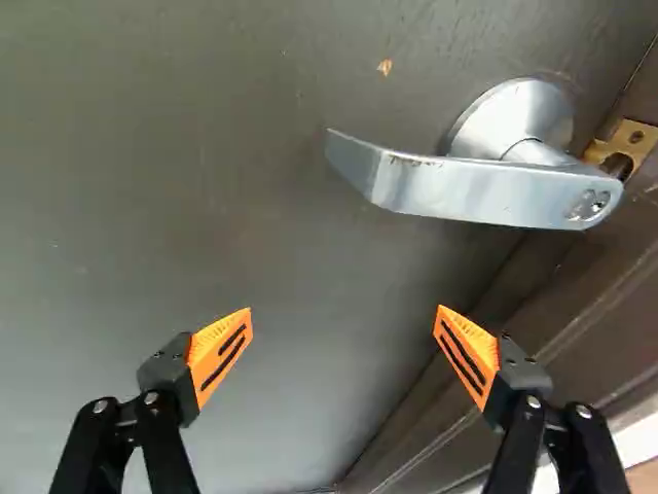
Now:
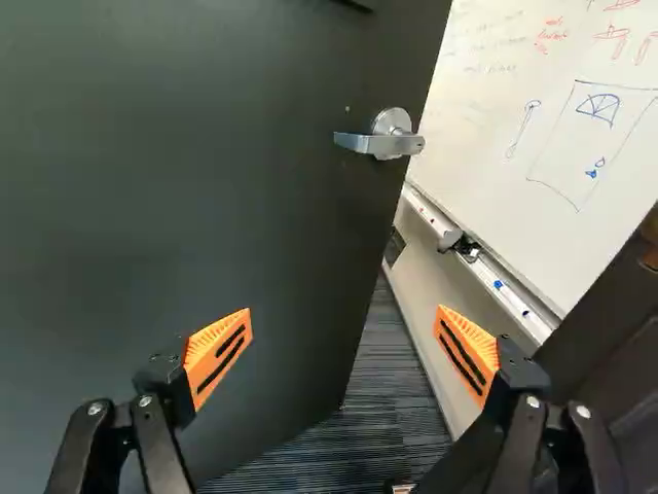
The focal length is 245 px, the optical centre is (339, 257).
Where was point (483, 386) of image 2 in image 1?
on the gripper
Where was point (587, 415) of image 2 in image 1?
on the gripper
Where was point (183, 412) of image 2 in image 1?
on the gripper
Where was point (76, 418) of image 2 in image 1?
on the gripper
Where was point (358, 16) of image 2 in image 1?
out of view
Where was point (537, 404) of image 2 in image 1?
on the gripper
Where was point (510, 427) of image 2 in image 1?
on the gripper
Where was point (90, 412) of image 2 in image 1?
on the gripper
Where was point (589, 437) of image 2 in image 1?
on the gripper
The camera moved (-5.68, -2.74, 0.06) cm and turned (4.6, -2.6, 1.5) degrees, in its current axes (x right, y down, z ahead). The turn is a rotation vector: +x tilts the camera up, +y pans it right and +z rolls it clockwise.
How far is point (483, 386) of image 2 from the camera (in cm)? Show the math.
Same point in image 1: it moves with the camera, so can't triangulate
Estimated depth ≈ 12.4 cm
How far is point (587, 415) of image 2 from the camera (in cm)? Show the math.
Same point in image 1: it moves with the camera, so can't triangulate
Estimated depth ≈ 9.7 cm
